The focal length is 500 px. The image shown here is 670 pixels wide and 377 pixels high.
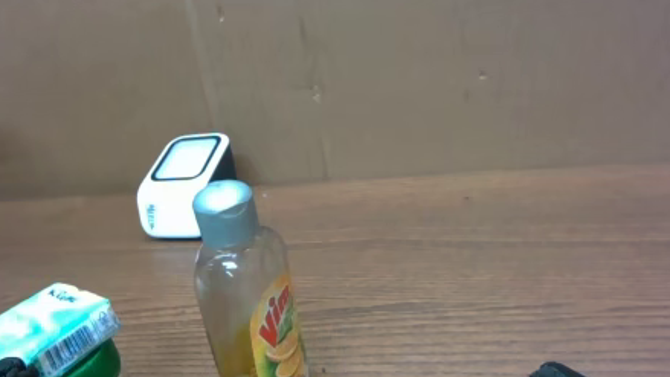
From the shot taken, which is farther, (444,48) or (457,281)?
(444,48)

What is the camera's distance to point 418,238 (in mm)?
493

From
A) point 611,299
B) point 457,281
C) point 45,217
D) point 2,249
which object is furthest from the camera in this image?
point 45,217

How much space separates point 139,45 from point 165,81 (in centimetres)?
5.6

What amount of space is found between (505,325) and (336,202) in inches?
10.65

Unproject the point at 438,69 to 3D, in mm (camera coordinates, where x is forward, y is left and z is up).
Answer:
(573, -115, 133)

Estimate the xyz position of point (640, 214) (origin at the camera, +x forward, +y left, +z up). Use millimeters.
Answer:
(476, -279, -24)

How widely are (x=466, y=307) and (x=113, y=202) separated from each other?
531 millimetres

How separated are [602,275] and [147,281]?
40.8cm

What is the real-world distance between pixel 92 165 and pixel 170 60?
0.224 meters

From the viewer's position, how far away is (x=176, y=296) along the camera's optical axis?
0.455 metres

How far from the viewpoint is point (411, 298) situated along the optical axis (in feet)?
1.339

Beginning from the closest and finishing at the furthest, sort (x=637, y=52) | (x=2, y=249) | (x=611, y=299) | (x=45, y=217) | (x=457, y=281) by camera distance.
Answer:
1. (x=611, y=299)
2. (x=457, y=281)
3. (x=637, y=52)
4. (x=2, y=249)
5. (x=45, y=217)

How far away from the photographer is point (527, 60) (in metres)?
0.552

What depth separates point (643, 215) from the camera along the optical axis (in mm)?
473

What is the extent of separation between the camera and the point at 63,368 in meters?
0.248

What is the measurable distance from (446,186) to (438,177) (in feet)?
0.091

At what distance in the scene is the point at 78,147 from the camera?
0.715 meters

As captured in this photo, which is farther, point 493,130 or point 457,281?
point 493,130

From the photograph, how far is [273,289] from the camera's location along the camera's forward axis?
25.8cm

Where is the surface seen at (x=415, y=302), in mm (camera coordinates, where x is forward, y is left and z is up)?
(401, -64, -92)

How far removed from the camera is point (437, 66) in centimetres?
57.1

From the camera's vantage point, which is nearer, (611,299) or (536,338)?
(536,338)
